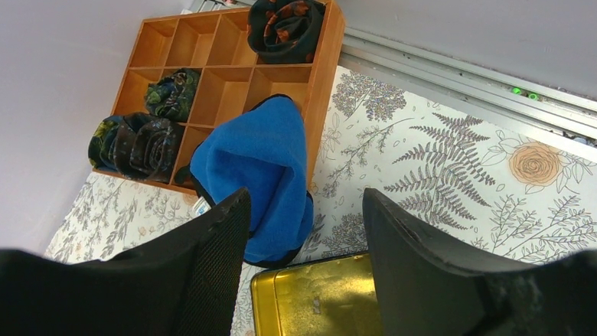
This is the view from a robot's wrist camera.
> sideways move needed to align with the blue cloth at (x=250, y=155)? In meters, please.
left 0.053
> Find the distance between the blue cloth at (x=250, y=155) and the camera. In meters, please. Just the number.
0.302
